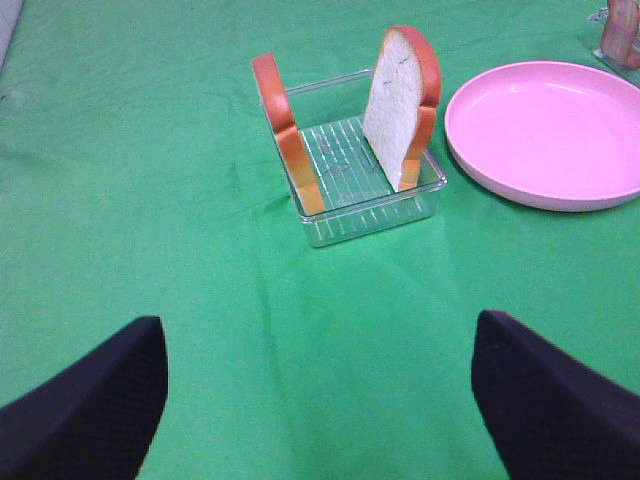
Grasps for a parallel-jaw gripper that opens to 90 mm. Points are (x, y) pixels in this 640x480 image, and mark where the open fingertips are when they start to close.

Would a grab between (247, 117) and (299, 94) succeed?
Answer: Yes

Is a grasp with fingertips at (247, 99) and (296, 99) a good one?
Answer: Yes

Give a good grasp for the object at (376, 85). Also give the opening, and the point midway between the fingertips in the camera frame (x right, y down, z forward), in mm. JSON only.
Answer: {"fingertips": [[248, 135], [312, 111]], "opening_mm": 58, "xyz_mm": [-30, -78, 404]}

